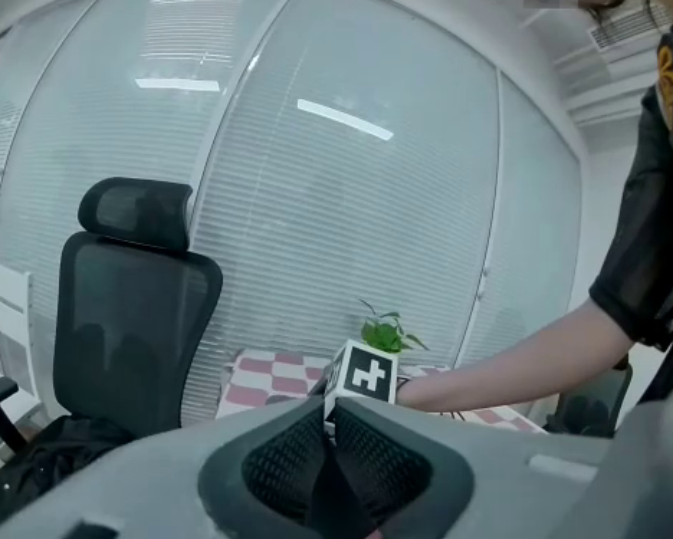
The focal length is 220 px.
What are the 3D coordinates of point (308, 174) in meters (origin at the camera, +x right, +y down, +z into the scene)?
(-0.087, -0.300, 0.660)

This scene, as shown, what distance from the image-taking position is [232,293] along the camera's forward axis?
2.036 ft

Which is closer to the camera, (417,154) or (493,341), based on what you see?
(417,154)

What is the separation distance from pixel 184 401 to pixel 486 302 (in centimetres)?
128.0

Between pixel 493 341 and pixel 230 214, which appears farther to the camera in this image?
pixel 493 341

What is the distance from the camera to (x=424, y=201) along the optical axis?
760 millimetres

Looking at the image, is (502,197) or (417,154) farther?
(502,197)

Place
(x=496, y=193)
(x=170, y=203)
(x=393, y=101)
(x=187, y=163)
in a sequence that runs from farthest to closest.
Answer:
(x=496, y=193) > (x=393, y=101) > (x=187, y=163) > (x=170, y=203)

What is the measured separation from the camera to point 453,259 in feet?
2.636

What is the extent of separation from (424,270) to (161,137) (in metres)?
0.998

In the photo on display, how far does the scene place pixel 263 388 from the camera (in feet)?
1.384

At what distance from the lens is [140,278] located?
0.430 m

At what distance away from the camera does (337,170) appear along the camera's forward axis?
68.1 centimetres

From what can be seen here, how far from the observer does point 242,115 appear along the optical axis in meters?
0.600

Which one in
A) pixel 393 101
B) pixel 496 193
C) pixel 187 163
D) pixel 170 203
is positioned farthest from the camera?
pixel 496 193

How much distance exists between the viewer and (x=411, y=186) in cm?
74.5

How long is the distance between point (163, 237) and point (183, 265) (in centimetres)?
8.1

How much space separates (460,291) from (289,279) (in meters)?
0.676

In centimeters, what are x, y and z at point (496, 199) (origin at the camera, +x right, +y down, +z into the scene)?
(71.6, -33.1, 84.1)

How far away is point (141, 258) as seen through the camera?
44.1 cm

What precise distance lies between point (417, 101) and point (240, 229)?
32.75 inches

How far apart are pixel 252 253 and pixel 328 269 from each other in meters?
0.240

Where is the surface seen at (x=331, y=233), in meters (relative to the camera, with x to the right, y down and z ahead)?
(-0.016, -0.114, 0.686)
